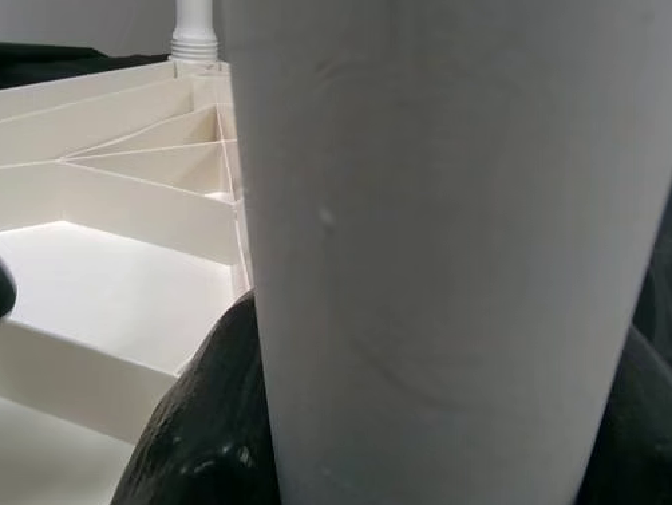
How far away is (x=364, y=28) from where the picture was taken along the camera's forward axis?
0.152ft

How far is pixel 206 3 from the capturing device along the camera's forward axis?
0.51 meters

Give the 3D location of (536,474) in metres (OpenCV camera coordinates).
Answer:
(0.020, 0.023, 0.055)

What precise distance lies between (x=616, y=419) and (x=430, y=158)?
0.03 metres

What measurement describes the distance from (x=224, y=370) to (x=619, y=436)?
4.3 cm

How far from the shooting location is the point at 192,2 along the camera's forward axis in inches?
19.62

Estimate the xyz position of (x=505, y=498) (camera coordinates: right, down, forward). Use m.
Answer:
(0.017, 0.025, 0.055)

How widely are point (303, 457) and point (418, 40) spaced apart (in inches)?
1.70

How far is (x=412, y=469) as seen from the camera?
0.177 ft

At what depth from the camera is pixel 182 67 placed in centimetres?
49.8

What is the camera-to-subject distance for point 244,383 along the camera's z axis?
0.06 metres

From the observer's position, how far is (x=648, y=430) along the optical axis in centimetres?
5.4

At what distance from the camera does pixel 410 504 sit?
0.06 meters

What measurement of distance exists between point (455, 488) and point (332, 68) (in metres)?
0.04

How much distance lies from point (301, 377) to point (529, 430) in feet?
0.08

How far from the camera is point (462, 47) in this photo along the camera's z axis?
1.76 inches

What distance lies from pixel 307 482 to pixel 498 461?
2.1 centimetres

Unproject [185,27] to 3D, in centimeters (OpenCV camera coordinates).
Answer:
(-14.0, -21.0, 50.3)
